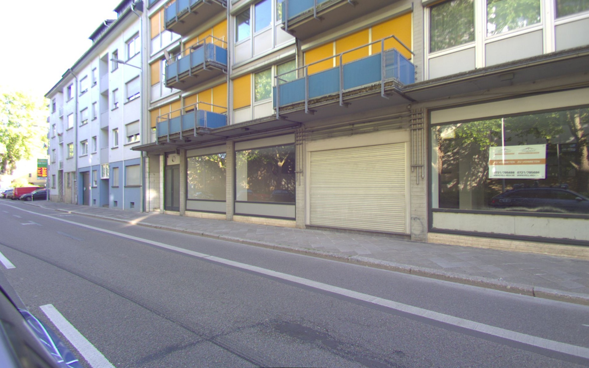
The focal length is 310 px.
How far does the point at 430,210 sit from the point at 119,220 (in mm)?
14834

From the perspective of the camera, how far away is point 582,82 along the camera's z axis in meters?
5.98

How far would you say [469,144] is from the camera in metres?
11.8

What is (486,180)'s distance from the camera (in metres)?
13.7

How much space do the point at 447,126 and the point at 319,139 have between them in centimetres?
382

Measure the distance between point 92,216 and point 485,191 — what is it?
21.4 m

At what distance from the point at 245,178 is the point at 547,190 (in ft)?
54.4

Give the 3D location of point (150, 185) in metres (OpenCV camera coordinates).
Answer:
(-8.44, 0.12, 18.53)

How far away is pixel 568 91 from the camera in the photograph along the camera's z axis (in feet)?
20.0

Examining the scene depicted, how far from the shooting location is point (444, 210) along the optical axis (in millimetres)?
7576

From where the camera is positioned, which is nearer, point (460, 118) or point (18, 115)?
point (460, 118)

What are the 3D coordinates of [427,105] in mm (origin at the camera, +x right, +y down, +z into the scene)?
(3521, -1920, 7846)

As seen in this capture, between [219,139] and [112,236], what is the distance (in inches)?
224

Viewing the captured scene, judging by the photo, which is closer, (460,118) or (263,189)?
(460,118)

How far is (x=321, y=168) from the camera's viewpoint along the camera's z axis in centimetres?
1009

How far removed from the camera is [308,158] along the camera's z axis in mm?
10433

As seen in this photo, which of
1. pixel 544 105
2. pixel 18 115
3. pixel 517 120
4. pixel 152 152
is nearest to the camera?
pixel 544 105

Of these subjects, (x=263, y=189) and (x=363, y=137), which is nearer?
(x=363, y=137)

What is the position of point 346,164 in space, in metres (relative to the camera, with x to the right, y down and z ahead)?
(1.74, -0.55, 9.45)

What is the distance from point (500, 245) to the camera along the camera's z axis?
266 inches

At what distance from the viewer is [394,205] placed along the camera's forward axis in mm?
8431

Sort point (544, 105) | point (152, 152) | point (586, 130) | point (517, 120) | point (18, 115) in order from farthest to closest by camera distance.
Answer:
point (18, 115)
point (152, 152)
point (586, 130)
point (517, 120)
point (544, 105)

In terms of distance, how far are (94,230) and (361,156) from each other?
10.7m
